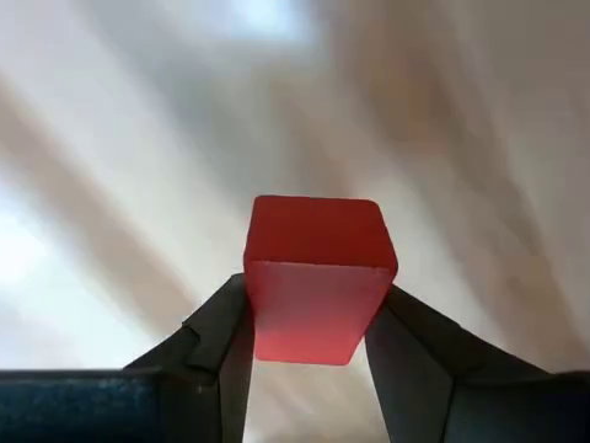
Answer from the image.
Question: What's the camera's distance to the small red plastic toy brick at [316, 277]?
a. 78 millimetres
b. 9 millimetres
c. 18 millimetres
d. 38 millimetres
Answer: a

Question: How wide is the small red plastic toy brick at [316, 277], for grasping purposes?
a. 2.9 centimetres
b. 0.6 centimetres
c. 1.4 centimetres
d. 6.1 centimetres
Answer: a

